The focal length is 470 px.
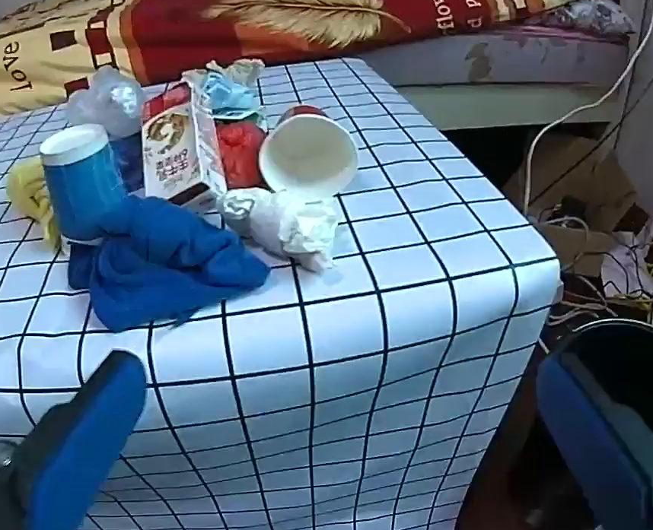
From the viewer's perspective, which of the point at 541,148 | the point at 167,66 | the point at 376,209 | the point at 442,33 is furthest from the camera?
the point at 541,148

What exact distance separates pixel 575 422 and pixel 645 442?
0.063 feet

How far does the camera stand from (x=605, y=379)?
21.48 inches

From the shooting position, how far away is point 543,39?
77.9 centimetres

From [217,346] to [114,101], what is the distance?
247mm

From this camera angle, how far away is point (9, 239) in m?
0.339

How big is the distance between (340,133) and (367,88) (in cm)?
27.4

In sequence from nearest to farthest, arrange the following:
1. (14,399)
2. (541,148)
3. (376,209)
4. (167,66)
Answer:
(14,399)
(376,209)
(167,66)
(541,148)

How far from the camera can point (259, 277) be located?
10.90 inches

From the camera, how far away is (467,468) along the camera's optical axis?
1.436 ft

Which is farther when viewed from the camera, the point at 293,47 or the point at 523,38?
the point at 523,38

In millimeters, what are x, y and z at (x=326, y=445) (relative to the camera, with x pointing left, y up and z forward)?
(0, -140, 341)

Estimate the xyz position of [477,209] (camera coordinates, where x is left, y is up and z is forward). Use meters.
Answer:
(-0.115, 0.041, 0.339)

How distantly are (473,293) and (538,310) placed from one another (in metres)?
0.062

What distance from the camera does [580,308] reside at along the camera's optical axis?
0.830 meters

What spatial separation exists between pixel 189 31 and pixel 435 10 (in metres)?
0.424

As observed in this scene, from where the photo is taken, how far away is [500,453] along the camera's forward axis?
24.74 inches

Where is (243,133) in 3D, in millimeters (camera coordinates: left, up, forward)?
(68, 106, 364)

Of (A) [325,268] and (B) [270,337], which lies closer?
(B) [270,337]

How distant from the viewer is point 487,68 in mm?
801

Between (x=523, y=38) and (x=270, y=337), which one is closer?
(x=270, y=337)

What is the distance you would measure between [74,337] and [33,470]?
0.214 meters

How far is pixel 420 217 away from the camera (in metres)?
0.334
